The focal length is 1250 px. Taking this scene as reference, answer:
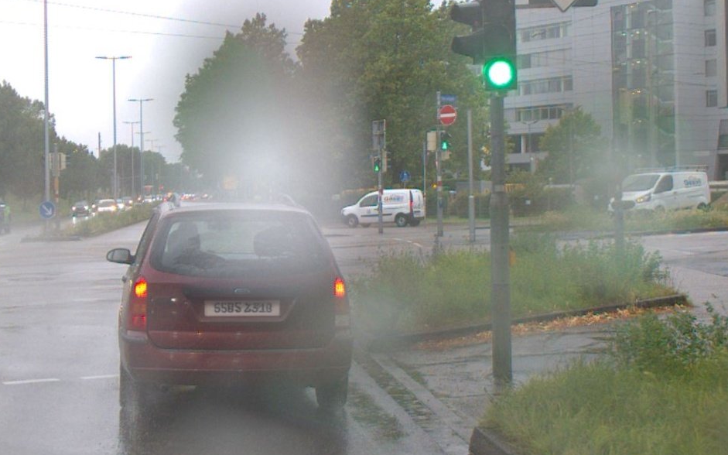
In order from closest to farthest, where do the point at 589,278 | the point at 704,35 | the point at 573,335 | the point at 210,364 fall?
the point at 210,364 → the point at 704,35 → the point at 573,335 → the point at 589,278

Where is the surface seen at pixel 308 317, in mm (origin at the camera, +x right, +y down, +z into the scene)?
(-366, 565, 8209)

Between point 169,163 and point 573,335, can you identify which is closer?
point 169,163

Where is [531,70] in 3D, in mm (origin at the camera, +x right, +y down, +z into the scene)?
(1403, -1261, 10677)

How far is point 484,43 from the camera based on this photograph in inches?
419

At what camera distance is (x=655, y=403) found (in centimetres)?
718

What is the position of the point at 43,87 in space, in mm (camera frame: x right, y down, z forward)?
(-11314, -4703, 43235)

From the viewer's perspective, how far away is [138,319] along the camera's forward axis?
8.04 metres

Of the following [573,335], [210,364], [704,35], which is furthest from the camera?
[573,335]

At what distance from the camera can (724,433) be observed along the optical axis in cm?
667

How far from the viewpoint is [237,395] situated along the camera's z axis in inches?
317

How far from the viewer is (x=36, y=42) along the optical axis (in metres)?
42.9

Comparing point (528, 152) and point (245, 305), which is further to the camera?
point (528, 152)

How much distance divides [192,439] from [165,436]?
0.17 metres

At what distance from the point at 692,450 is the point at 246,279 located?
10.2 ft

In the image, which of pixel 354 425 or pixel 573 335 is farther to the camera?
pixel 573 335

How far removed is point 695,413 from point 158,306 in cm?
327

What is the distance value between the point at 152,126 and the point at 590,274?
26.2ft

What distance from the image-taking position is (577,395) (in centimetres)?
750

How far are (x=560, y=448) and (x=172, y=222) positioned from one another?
9.46 ft

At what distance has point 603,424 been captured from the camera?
688cm

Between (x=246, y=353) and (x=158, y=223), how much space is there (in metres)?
0.99

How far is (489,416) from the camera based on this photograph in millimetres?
7941
